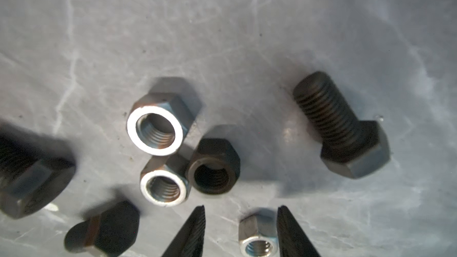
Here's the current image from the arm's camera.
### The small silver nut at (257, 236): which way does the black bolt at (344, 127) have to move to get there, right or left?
left

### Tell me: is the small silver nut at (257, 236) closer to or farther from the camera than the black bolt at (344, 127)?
farther

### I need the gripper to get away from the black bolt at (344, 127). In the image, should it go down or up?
down

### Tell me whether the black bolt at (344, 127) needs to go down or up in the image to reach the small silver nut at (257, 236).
down

